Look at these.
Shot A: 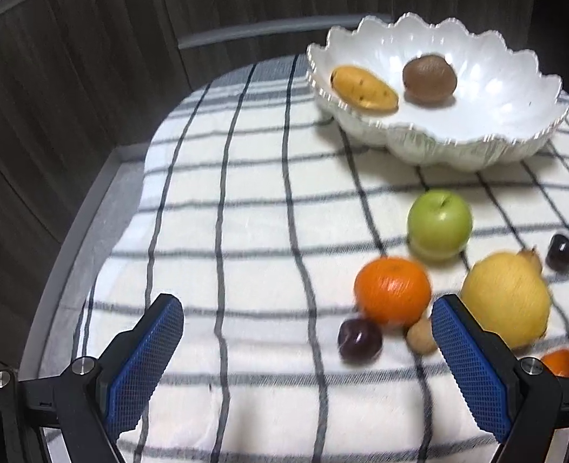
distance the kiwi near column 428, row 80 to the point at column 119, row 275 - 14 in
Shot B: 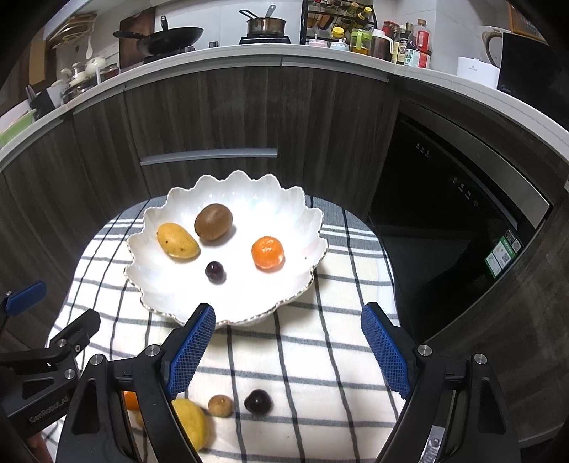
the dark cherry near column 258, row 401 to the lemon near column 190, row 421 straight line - 3 in
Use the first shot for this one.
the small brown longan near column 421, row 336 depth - 7 in
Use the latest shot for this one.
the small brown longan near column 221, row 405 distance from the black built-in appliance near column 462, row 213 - 21 in
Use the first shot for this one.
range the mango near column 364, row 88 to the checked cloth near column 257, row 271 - 8 in
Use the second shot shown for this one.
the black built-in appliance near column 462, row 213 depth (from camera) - 14 in
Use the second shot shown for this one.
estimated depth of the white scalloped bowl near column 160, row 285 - 11 in
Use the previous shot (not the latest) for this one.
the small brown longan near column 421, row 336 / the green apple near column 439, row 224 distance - 3 in
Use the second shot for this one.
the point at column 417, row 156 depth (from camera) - 20 in
